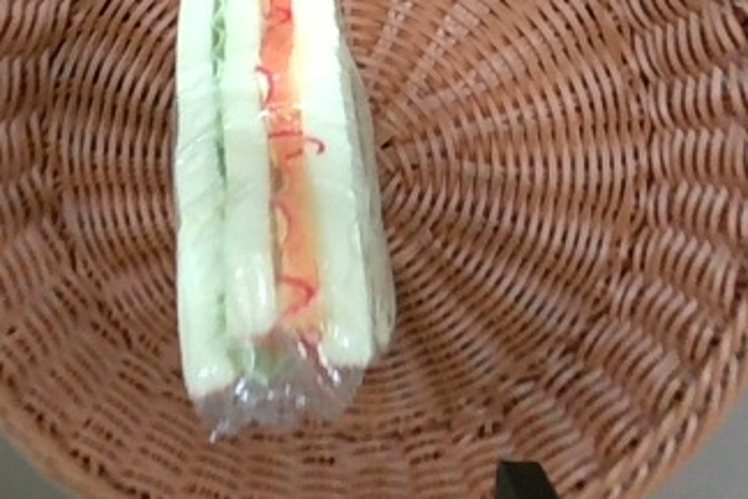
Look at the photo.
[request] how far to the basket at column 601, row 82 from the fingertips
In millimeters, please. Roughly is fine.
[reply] 205 millimeters.
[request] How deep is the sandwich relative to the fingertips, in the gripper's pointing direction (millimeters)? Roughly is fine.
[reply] 83 millimeters.
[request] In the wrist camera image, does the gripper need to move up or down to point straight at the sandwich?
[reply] Up.
